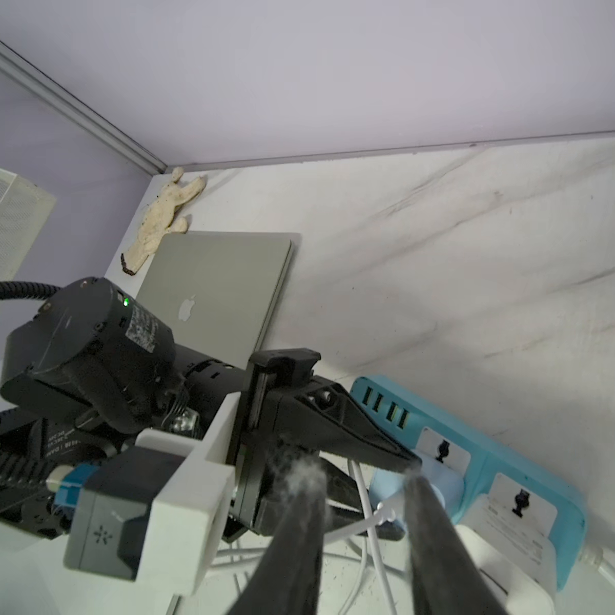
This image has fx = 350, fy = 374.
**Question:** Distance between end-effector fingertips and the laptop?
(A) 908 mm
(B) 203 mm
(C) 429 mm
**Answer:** C

